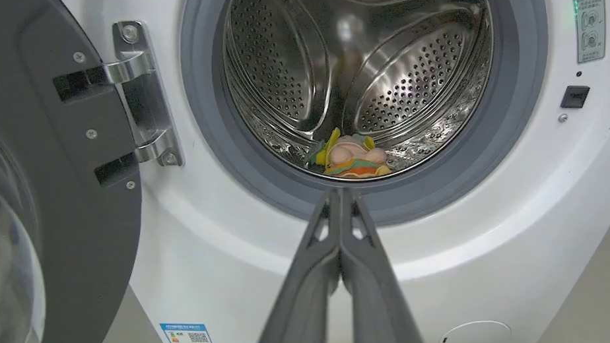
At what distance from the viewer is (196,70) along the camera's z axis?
1.019 feet

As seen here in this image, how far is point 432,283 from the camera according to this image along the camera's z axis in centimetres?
40.5

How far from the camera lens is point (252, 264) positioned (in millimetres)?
415

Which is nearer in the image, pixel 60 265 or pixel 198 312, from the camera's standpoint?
pixel 60 265

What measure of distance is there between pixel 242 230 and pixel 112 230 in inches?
5.57

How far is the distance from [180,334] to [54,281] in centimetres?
29.0

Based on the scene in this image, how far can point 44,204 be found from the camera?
10.09 inches

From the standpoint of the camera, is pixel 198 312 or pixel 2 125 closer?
pixel 2 125

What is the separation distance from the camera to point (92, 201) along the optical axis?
0.285m

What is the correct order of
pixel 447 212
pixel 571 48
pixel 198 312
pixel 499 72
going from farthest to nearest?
pixel 198 312 → pixel 447 212 → pixel 499 72 → pixel 571 48

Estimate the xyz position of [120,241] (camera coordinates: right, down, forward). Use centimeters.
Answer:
(-16.9, 6.5, 31.7)

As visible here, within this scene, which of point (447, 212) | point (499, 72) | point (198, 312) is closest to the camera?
point (499, 72)

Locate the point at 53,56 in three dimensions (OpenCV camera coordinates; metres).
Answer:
(-0.172, -0.079, 0.240)

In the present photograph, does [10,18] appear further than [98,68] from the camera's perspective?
No

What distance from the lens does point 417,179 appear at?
40.3 centimetres

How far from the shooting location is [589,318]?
1.823 ft

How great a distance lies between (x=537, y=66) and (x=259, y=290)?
413 millimetres

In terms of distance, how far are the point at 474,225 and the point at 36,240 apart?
0.422 metres

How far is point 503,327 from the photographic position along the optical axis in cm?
44.9

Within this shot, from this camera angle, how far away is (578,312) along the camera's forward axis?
0.572 metres

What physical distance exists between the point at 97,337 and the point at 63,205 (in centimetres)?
14.4

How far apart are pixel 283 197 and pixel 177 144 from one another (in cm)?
12.4

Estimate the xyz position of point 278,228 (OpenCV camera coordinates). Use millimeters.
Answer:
(-32, 71, 405)
